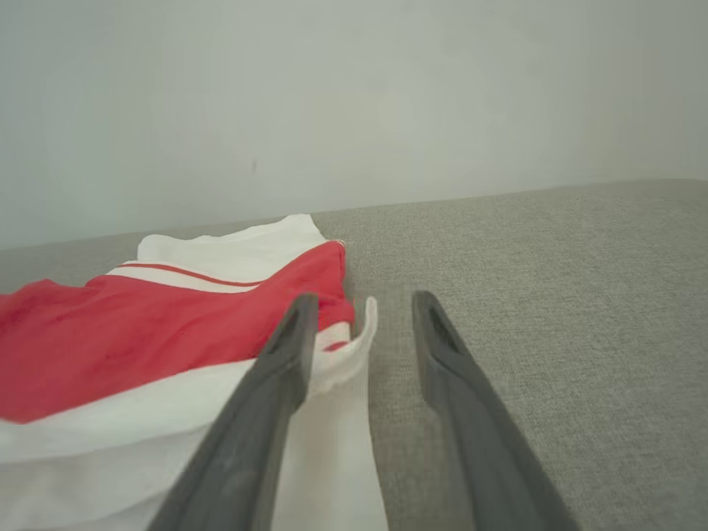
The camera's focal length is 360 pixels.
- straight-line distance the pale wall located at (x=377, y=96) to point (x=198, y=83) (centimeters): 19.2
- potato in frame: False
